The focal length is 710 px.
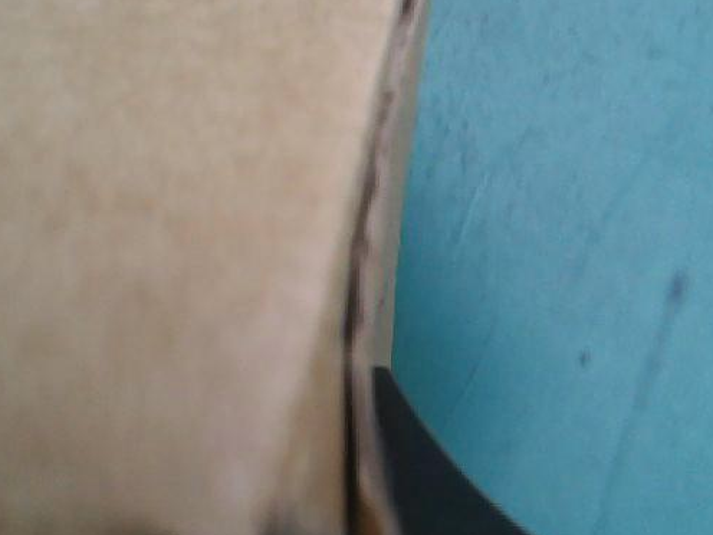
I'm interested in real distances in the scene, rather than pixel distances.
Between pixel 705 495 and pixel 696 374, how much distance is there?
0.038 m

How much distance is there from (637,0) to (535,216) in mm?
78

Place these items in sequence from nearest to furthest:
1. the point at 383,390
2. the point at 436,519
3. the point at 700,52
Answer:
the point at 436,519
the point at 383,390
the point at 700,52

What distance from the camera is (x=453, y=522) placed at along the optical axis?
0.252 ft

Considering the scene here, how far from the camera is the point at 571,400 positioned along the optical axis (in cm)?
24.0

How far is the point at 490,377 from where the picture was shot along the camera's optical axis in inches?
9.51

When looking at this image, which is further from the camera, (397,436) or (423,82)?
(423,82)

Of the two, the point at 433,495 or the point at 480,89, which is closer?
the point at 433,495

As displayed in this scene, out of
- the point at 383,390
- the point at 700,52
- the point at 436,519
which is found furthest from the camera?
the point at 700,52

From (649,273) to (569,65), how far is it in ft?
0.241

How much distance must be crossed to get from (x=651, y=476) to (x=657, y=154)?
10.4 centimetres

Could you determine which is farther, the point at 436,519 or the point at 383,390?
the point at 383,390

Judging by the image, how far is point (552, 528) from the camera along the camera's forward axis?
0.241m

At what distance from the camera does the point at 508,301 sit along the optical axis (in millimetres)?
241

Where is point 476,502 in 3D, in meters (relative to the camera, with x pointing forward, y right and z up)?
(0.082, 0.013, -0.026)

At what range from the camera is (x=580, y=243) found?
0.239 m

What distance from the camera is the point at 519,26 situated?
0.239 meters

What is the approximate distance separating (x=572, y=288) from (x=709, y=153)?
6.2cm

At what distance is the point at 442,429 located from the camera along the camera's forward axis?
24.3 centimetres

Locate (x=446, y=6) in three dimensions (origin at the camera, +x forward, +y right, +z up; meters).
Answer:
(0.240, 0.031, 0.089)

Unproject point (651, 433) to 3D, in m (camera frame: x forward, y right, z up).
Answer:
(0.238, 0.095, -0.053)

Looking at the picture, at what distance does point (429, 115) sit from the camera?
24.2 centimetres
